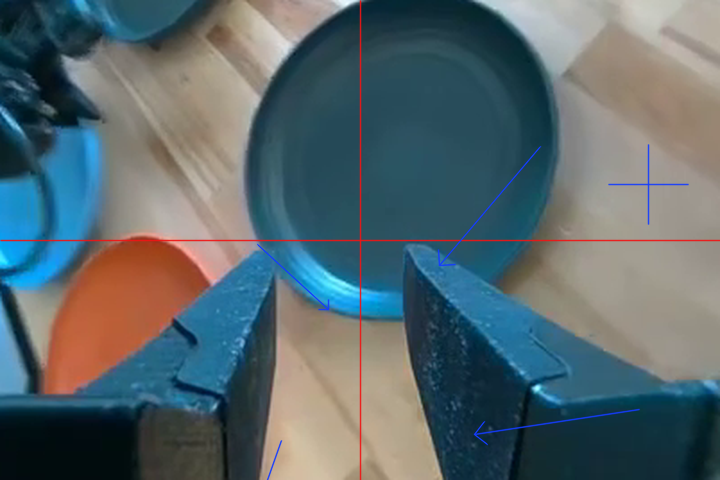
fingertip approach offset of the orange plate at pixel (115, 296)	30.1 centimeters
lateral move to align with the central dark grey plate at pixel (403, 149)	6.1 centimeters to the right
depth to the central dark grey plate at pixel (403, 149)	35.4 centimeters
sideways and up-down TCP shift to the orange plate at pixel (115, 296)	14.6 centimeters to the left, 19.8 centimeters down
